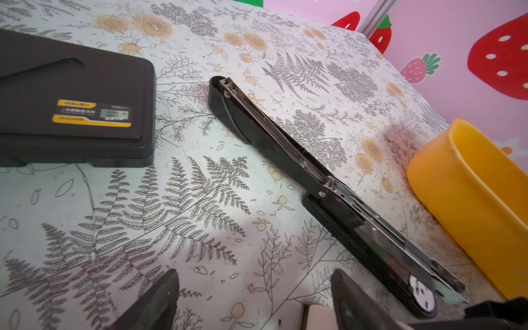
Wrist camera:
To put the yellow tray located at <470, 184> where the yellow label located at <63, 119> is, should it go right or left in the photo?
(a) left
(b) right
a
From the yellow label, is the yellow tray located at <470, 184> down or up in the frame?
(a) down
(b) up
a
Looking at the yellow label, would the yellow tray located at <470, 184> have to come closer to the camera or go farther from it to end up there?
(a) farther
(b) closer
b
